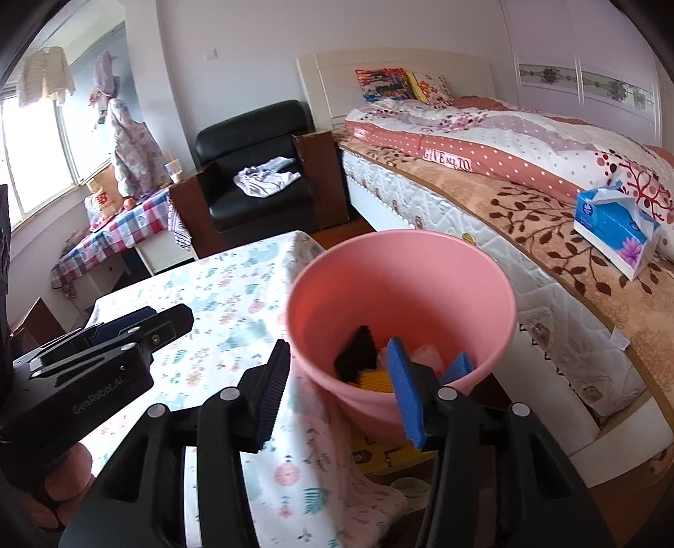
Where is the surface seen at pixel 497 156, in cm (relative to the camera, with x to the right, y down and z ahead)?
(31.9, -24.4, 40.7)

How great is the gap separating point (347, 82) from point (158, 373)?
195.1 cm

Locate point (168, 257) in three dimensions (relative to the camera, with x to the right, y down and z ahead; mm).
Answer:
(-1058, -130, 1369)

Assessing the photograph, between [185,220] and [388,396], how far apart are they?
4.652ft

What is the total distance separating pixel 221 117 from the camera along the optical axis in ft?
4.95

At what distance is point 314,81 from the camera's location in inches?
56.64

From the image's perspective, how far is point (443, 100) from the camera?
4.866 ft

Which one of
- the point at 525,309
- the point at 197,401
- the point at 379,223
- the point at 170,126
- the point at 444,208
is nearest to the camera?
the point at 197,401

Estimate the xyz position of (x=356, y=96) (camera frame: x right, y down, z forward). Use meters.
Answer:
(0.127, -1.295, 1.526)

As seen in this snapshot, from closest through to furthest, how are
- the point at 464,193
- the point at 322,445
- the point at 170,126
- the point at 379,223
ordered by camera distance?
the point at 322,445 → the point at 464,193 → the point at 379,223 → the point at 170,126

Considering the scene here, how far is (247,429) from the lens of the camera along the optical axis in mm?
60

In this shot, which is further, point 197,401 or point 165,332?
point 197,401

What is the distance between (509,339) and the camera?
16.7 cm

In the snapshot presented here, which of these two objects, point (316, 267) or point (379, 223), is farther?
point (379, 223)

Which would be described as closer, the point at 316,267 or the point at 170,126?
the point at 316,267

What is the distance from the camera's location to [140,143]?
1199 millimetres

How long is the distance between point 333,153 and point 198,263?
3.399ft

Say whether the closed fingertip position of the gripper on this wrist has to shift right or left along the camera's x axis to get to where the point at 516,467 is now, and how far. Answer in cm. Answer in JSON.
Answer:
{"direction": "right", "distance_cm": 4.7}

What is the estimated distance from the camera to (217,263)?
0.42m

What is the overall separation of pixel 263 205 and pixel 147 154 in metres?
1.06

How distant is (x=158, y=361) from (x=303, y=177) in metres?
1.18

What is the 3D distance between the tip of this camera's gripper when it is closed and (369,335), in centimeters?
26.8

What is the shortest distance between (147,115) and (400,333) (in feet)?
7.01

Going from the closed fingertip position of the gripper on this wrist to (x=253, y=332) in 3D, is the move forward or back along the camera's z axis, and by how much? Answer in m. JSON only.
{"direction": "forward", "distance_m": 0.151}

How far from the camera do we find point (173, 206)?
1.15 metres

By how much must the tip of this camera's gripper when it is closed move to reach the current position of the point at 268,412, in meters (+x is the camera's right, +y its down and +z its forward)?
(-0.023, 0.006, -0.057)

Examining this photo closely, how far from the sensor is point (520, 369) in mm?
422
